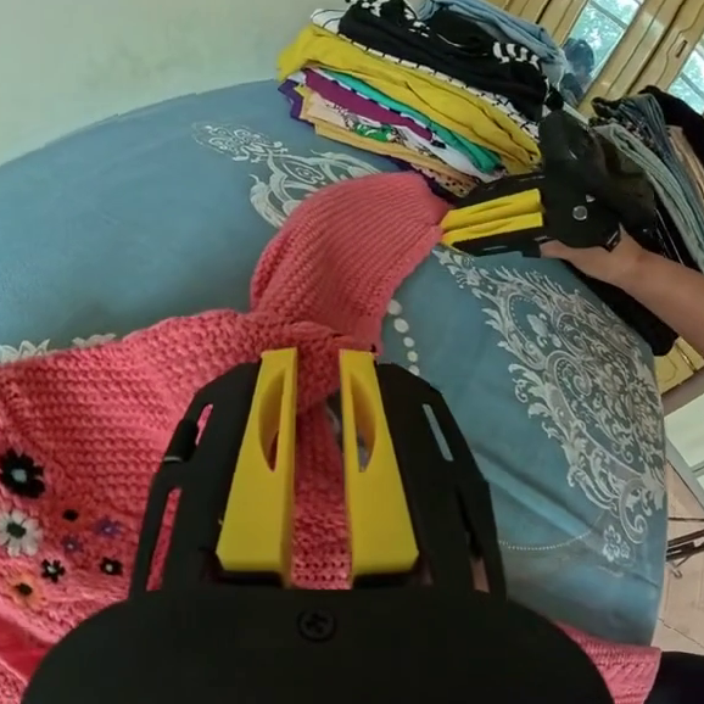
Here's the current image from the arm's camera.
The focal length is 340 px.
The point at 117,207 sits 0.24m from the camera.
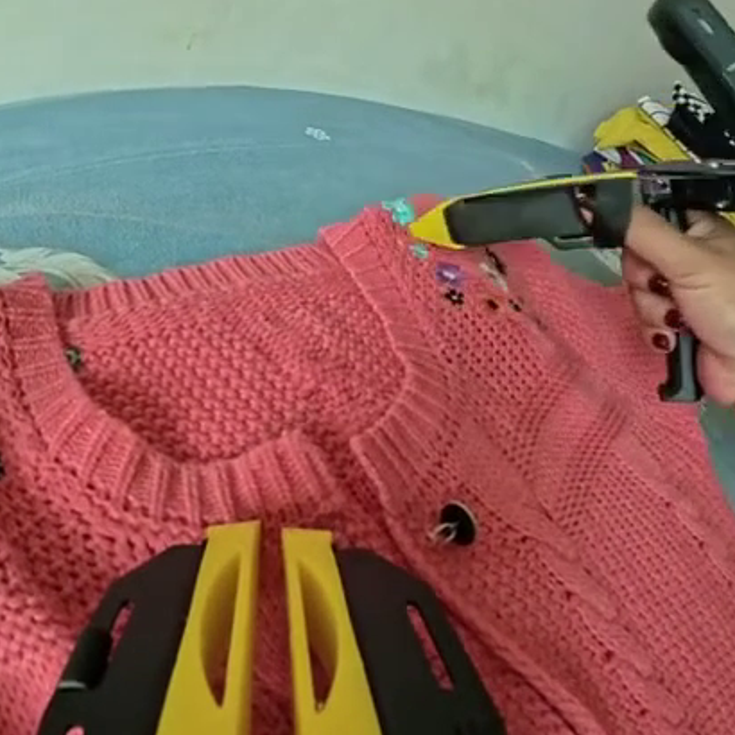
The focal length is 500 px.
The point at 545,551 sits 0.20m from the camera.
